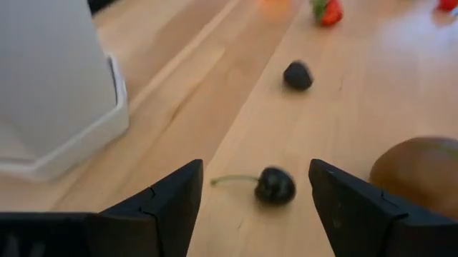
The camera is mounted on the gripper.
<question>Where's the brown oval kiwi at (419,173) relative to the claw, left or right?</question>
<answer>right</answer>
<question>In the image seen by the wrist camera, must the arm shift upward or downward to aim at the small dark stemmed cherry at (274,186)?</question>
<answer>down</answer>
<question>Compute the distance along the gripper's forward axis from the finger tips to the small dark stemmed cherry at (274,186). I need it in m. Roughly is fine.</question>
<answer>0.03</answer>
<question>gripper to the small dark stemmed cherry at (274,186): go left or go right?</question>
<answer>right</answer>
